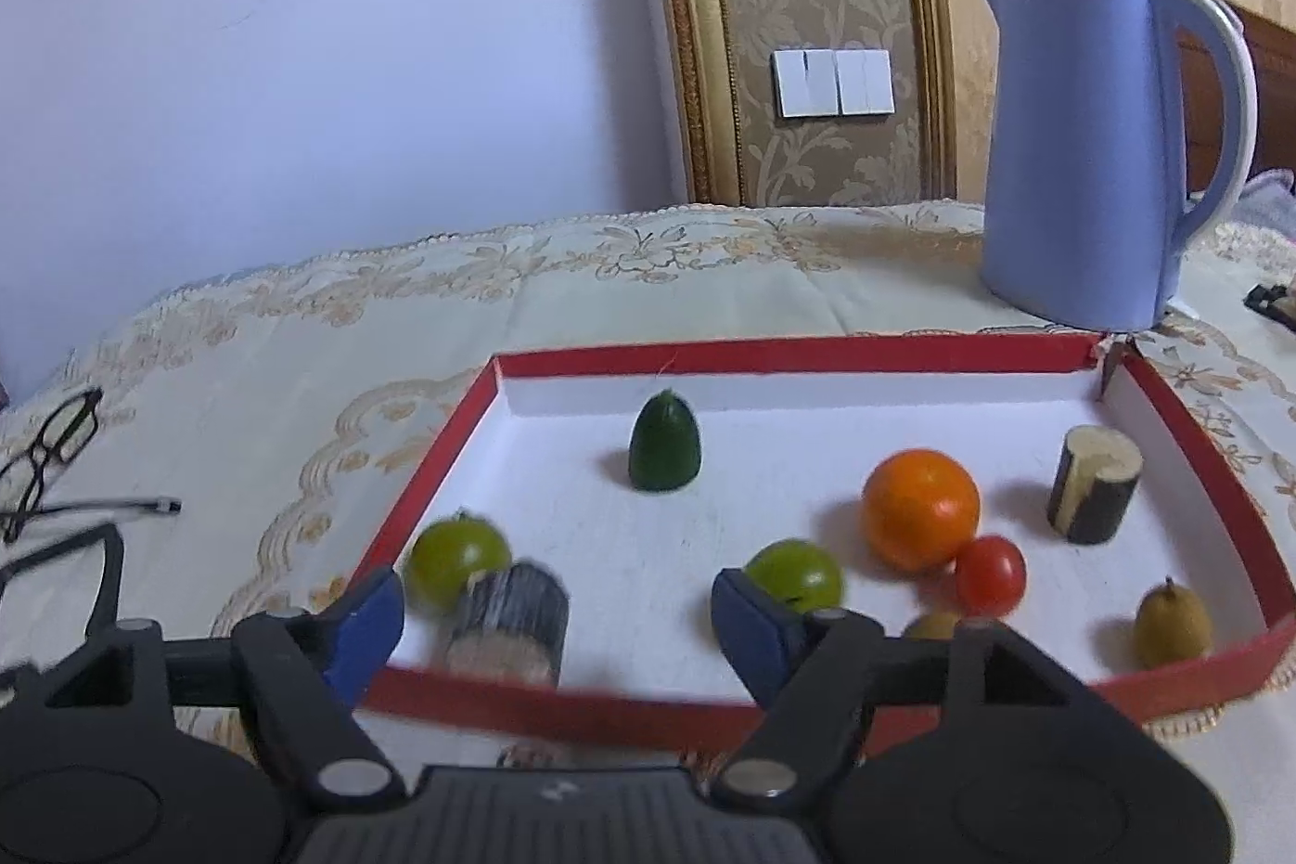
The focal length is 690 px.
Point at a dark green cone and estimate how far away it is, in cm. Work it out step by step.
Position in the image: (665, 441)
Endpoints: (663, 492), (668, 389)
Size in pixels = √((668 − 663)² + (492 − 389)²) = 103 px
Actual size ≈ 4.2 cm
Distance = focal length × actual size ÷ size in pixels = 690 × 4.2 ÷ 103 = 28.1 cm
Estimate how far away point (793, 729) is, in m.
0.07
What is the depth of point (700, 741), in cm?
16.6
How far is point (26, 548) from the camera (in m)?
0.31
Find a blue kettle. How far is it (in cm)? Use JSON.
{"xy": [1108, 139], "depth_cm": 28.5}
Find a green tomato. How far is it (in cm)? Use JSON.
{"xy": [796, 574], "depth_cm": 18.8}
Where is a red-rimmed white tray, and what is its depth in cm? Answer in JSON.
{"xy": [801, 355], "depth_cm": 30.4}
